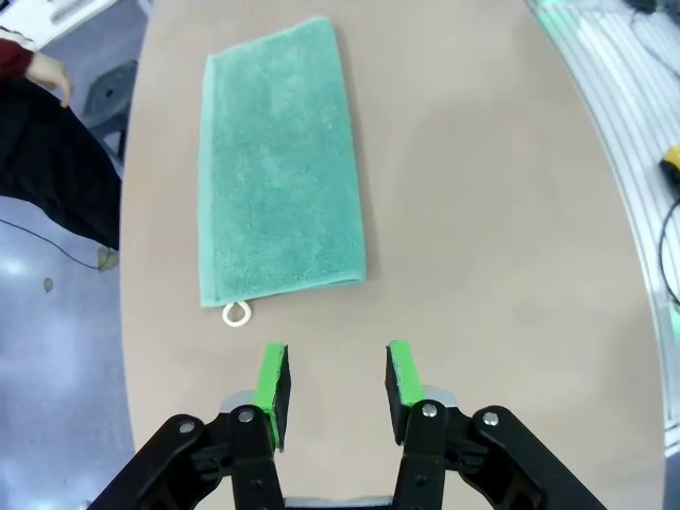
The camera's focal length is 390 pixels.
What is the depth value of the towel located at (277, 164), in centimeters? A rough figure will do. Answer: 42 centimeters
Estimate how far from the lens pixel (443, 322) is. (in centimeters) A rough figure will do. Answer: 35 centimeters
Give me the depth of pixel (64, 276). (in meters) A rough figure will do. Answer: 1.50 meters
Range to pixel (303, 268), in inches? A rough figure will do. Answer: 15 inches
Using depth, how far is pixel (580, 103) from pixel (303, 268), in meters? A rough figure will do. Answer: 0.38 meters
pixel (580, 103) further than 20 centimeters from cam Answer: yes
